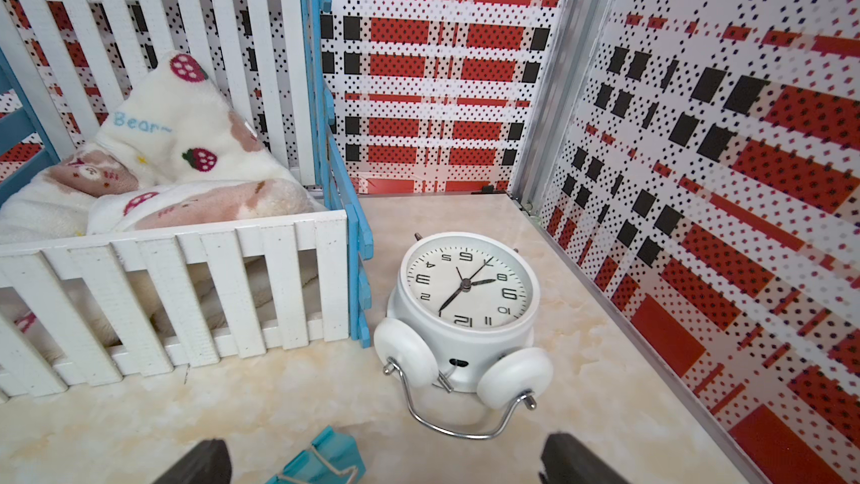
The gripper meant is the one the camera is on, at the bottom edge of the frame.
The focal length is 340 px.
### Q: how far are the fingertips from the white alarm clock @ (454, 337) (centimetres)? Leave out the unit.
12.8

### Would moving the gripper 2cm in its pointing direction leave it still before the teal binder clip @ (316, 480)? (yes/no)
Yes.

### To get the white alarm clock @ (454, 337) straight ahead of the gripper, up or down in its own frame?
down

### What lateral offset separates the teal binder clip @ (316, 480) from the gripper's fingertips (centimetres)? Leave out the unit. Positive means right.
-3.4

